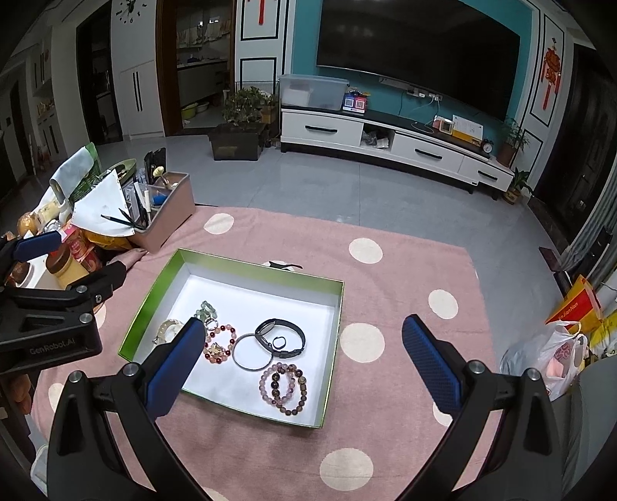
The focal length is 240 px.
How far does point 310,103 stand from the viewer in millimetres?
1480

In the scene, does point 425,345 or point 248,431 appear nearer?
point 425,345

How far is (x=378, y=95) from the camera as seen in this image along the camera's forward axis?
1563 mm

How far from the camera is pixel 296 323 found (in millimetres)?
362

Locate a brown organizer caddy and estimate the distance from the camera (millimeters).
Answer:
(170,208), 447 millimeters

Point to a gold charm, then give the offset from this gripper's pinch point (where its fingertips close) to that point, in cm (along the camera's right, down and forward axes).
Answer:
[215, 350], offset (-13.4, 11.3, 18.4)

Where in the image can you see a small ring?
[278, 341]

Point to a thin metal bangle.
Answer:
(251, 353)

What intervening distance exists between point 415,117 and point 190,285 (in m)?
2.043

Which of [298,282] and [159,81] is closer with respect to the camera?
[298,282]

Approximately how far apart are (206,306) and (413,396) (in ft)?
1.154

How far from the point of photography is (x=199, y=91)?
252.5 centimetres

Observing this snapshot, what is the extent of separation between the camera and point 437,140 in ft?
4.689

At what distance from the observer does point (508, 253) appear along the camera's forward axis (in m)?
1.206

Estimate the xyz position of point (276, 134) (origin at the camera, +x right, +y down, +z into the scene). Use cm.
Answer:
(-24.6, -99.6, 185.9)

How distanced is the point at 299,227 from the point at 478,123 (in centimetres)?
207.3

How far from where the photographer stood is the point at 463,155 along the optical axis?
1.448m

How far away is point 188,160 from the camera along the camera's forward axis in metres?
1.688

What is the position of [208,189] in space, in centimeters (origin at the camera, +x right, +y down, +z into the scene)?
(-61.9, -38.9, 139.6)

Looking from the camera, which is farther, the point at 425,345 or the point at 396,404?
the point at 396,404

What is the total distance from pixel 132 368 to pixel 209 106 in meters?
3.914
